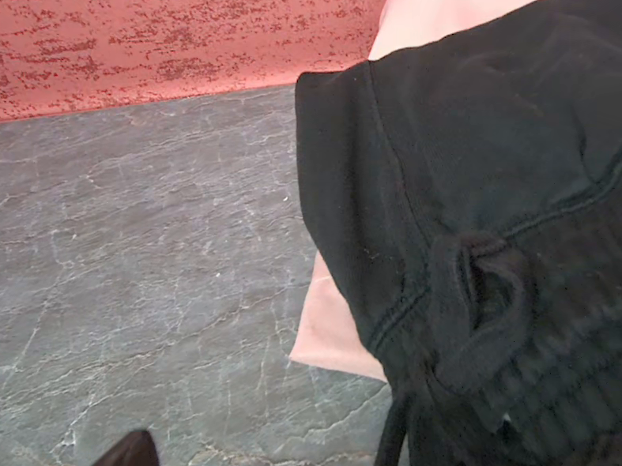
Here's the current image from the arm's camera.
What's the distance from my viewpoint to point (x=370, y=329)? About 182 mm
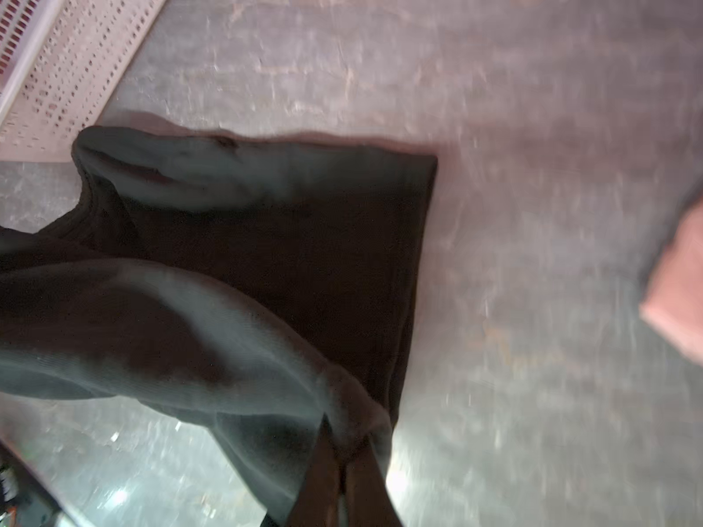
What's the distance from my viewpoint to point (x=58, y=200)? About 398 mm
